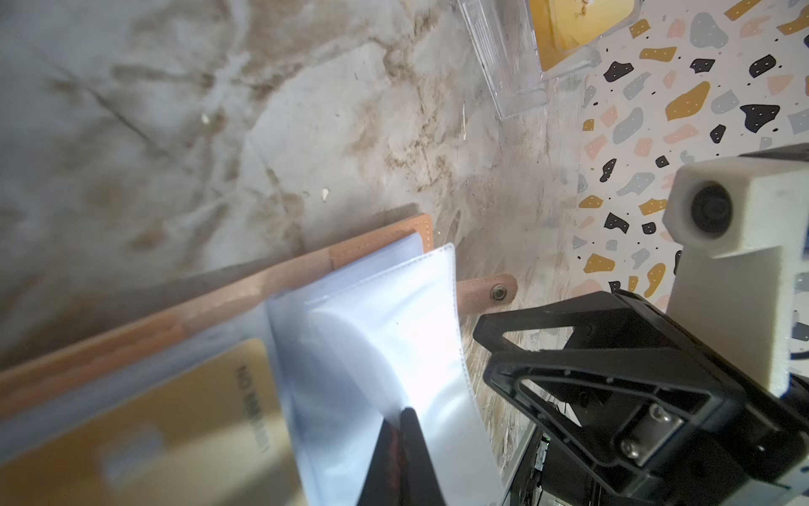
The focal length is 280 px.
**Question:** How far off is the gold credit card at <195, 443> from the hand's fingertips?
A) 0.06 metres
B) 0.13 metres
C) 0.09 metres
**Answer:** A) 0.06 metres

